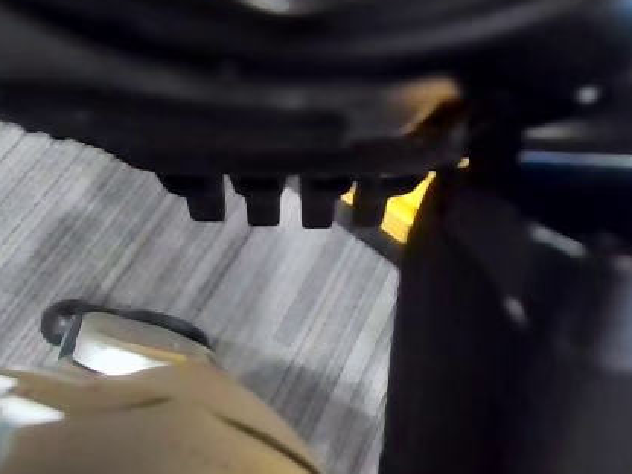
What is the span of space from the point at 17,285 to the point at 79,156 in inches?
6.80

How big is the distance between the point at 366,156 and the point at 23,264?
1.903 ft

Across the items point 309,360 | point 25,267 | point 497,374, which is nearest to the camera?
point 497,374

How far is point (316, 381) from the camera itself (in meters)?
0.632

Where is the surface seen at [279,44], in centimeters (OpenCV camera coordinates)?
(-0.4, -2.0, 4.8)

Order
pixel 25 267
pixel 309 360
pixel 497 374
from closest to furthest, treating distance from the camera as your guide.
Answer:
pixel 497 374, pixel 25 267, pixel 309 360

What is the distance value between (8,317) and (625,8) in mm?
619

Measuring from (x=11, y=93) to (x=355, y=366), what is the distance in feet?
2.115

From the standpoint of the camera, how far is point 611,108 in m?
0.053

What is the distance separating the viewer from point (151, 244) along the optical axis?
0.575m

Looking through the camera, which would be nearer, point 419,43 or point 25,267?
point 419,43

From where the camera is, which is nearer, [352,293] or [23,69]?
[23,69]

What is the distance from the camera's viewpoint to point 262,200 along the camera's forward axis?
0.137 m

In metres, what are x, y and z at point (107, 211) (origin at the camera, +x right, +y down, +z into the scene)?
(-0.264, -0.032, 0.562)

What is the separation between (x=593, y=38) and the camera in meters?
0.048

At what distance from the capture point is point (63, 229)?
54.2 cm

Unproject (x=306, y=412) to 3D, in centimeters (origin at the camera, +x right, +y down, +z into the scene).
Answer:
(-1.3, 24.4, 62.2)

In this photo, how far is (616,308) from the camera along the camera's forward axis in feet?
0.134

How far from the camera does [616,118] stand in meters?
0.053

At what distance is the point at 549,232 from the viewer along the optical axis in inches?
1.74

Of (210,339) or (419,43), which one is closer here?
(419,43)

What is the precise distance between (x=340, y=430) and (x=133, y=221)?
1.322 feet
